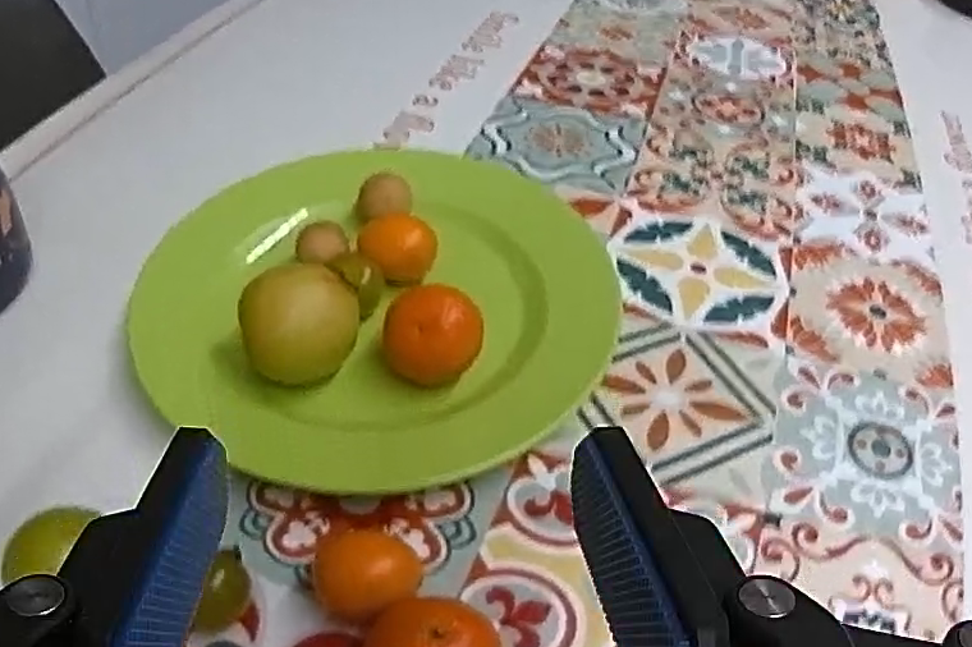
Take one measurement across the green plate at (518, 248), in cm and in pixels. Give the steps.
True span: about 21.4 cm
Edges: (129, 345), (618, 299)
Apparent span = sqrt((618 - 129)^2 + (345 - 299)^2) = 491 px
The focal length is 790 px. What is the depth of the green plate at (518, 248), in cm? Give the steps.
Depth = focal length * true span / apparent span = 790 * 21.4 / 491 = 34.4 cm
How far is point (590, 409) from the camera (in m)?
0.315
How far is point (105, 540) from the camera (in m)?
0.089
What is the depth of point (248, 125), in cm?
51.2
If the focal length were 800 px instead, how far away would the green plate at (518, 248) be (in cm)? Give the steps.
Depth = focal length * true span / apparent span = 800 * 21.4 / 491 = 34.9 cm
